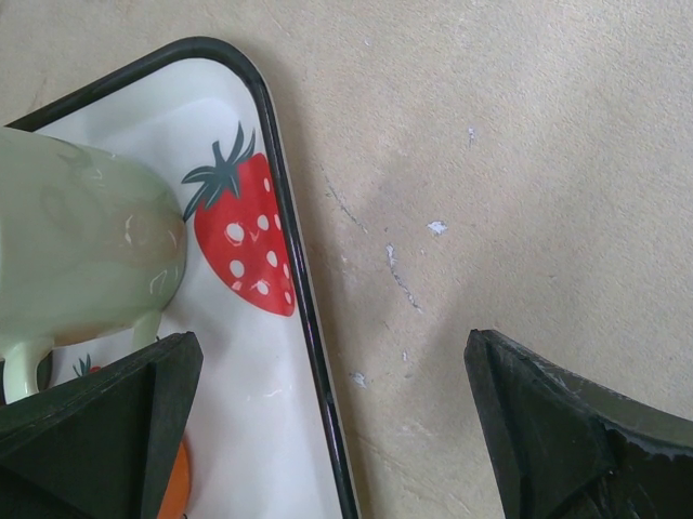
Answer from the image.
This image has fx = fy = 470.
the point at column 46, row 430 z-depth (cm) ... 7.7
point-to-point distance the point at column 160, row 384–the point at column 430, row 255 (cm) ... 10.7
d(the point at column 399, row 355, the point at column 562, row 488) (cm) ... 10.5
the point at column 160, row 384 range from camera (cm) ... 12.1
